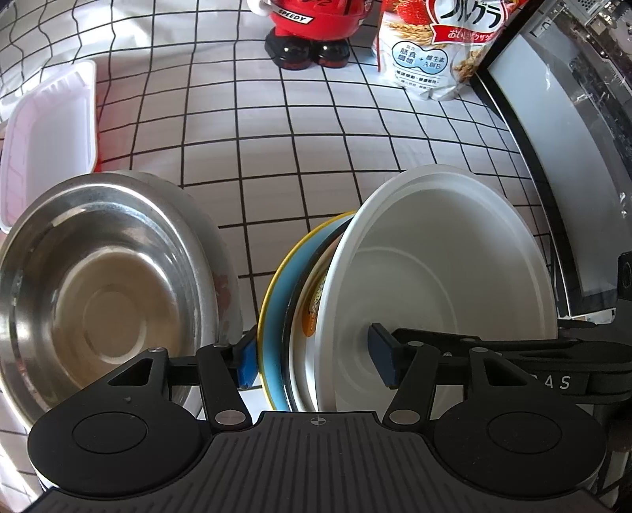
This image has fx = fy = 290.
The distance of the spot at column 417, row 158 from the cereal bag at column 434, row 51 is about five inches.
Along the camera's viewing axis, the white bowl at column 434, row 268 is six inches out.
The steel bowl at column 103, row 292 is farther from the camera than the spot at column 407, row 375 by four inches.
